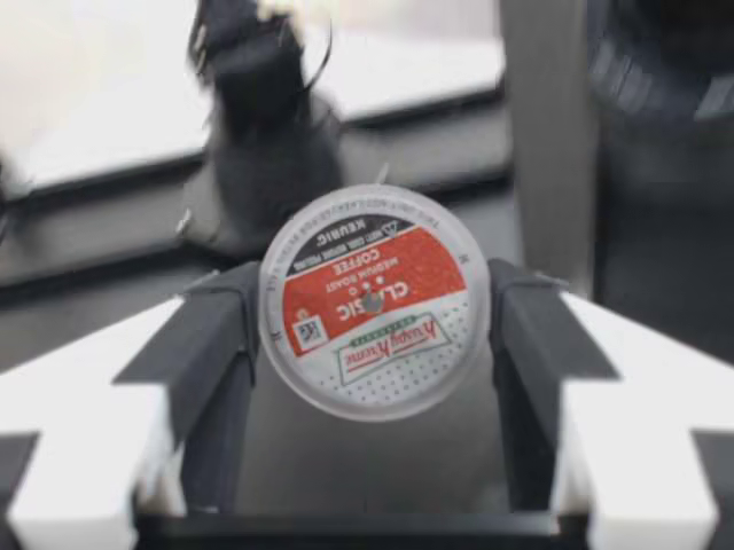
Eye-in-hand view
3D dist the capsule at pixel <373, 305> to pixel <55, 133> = 93.7 cm
